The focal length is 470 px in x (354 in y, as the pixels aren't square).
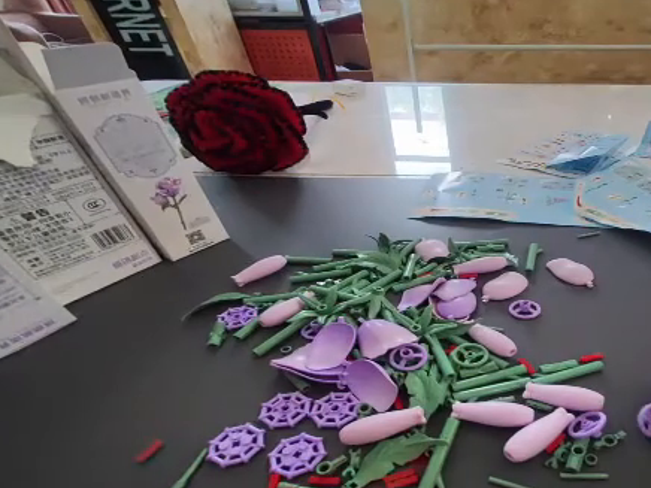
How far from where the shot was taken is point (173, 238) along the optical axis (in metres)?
0.476

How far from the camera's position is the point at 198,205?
475mm

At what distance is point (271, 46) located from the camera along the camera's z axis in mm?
3312

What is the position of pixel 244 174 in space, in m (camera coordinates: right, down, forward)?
(-0.088, -0.113, 0.658)

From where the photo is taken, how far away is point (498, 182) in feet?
1.724

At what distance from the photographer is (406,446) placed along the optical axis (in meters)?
0.238

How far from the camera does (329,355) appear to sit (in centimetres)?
30.9

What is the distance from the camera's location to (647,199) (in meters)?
0.428

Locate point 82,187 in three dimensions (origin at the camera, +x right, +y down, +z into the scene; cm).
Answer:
(-16.3, -5.2, 42.5)

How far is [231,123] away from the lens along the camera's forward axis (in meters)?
0.598

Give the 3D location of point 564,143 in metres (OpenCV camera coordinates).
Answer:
(0.338, -0.198, 0.622)

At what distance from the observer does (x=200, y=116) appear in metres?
0.603
